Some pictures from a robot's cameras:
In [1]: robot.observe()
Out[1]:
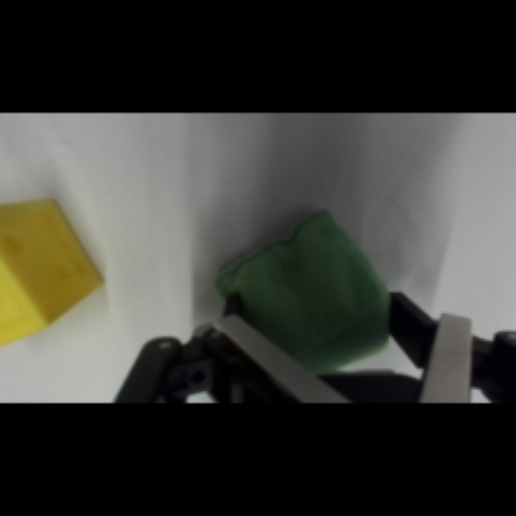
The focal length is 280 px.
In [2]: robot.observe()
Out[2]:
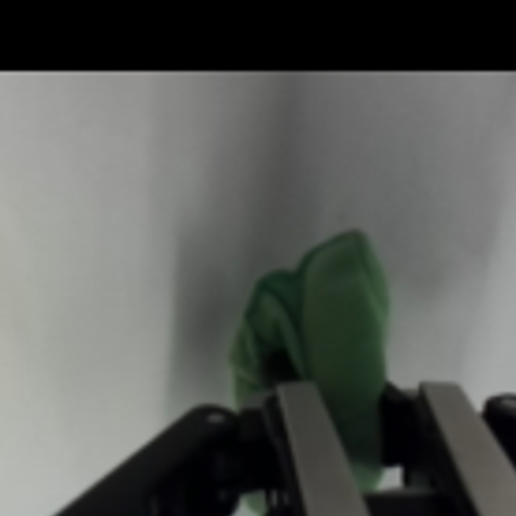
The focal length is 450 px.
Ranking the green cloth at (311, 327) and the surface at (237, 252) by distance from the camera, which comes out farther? In terms of distance to the camera, between the green cloth at (311, 327) and the surface at (237, 252) the larger belongs to the surface at (237, 252).
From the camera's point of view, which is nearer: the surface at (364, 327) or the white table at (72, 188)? Of the two, the surface at (364, 327) and the white table at (72, 188), the one nearest the camera is the surface at (364, 327).
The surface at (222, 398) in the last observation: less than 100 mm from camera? no
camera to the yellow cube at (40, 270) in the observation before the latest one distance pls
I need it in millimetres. The range from the camera to the yellow cube at (40, 270) in the observation before the latest one is 127 mm.
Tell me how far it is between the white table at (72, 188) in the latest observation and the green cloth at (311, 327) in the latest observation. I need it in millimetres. From the white table at (72, 188) in the latest observation to the green cloth at (311, 327) in the latest observation it is 122 mm.
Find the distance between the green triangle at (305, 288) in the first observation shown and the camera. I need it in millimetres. The camera sees the green triangle at (305, 288) in the first observation shown at a depth of 132 mm.
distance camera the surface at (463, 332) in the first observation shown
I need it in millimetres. From where the picture was taken, the surface at (463, 332) in the first observation shown is about 100 mm away.
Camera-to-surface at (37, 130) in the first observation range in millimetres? The estimated depth of the surface at (37, 130) in the first observation from the camera is 140 mm.
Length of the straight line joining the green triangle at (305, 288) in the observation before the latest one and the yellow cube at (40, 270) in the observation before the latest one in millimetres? Measured point to point, the green triangle at (305, 288) in the observation before the latest one and the yellow cube at (40, 270) in the observation before the latest one are 122 mm apart.
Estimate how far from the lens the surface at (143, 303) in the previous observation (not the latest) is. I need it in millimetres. From the lens, the surface at (143, 303) in the previous observation (not the latest) is about 170 mm away.
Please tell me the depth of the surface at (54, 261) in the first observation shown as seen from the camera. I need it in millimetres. The distance between the lens and the surface at (54, 261) in the first observation shown is 136 mm.
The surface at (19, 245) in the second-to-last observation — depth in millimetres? The distance between the lens and the surface at (19, 245) in the second-to-last observation is 122 mm.
